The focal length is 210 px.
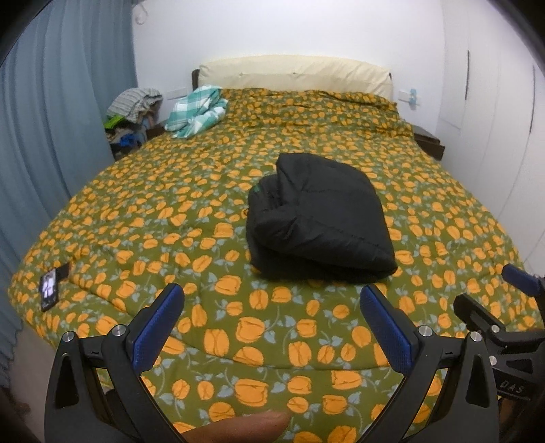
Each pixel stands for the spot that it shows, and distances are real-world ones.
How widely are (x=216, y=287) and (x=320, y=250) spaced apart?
0.178 m

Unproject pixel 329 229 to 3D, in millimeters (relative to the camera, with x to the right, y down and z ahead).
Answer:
(81, 4, 291)

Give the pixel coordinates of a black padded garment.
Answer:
[317,218]

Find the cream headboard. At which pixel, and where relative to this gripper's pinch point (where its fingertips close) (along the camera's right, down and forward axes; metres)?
[293, 73], offset (0.160, -1.177, 1.134)

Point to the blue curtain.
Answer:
(51, 119)

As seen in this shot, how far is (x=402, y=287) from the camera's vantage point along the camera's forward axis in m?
0.307

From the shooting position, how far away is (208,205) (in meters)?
0.517

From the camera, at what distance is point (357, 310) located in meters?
0.284

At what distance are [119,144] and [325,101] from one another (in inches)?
69.60

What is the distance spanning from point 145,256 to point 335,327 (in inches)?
15.10

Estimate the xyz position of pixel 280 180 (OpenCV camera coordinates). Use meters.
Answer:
(0.016, -0.088, 0.392)

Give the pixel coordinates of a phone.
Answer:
[49, 288]

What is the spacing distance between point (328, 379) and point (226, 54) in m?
2.056

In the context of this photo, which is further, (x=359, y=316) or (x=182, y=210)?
(x=182, y=210)

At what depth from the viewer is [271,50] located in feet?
4.173

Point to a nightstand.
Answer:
(429, 143)

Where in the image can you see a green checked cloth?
(196, 114)

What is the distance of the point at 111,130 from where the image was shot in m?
1.326

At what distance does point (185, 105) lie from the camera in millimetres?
1156

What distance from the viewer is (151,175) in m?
0.708

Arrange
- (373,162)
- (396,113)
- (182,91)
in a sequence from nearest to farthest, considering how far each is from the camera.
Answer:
1. (373,162)
2. (396,113)
3. (182,91)

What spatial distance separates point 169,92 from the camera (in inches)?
62.33

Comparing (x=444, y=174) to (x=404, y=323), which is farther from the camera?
(x=444, y=174)
